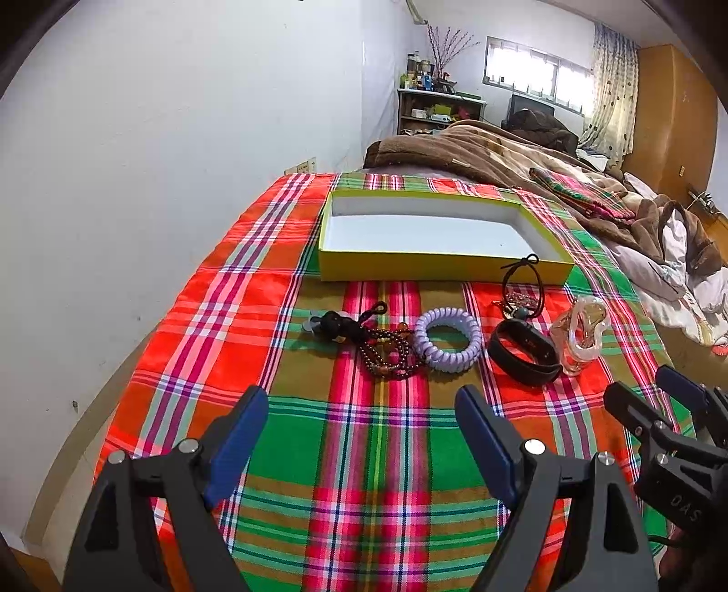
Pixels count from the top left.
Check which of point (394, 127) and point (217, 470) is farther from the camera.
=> point (394, 127)
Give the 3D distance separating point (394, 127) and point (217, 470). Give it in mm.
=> 2531
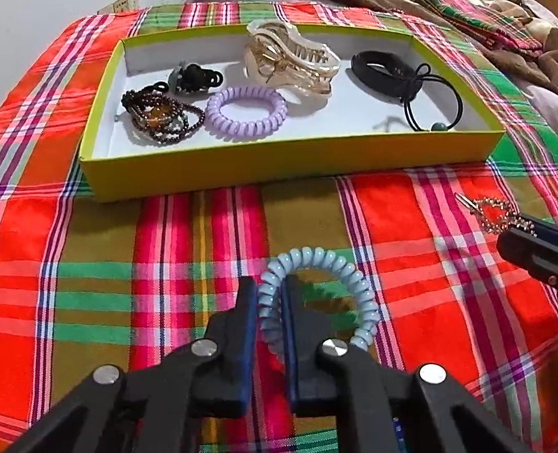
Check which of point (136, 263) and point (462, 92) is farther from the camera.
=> point (462, 92)
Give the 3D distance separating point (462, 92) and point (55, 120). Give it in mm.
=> 331
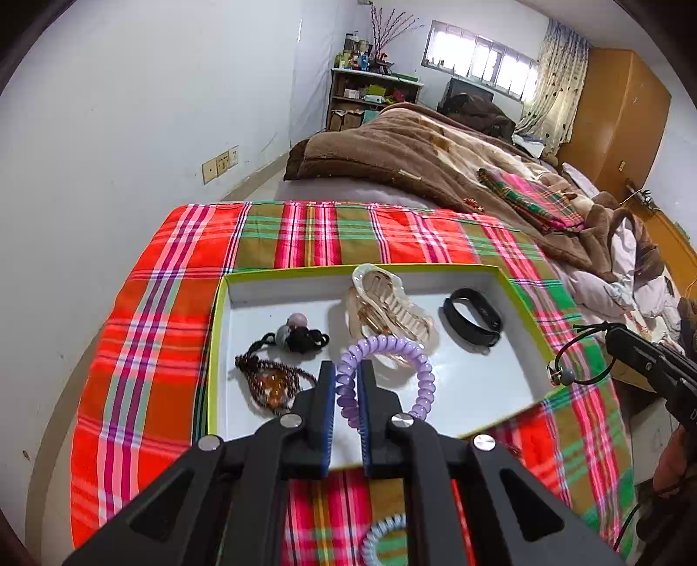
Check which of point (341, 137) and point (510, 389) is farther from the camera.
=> point (341, 137)
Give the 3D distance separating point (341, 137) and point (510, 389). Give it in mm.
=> 493
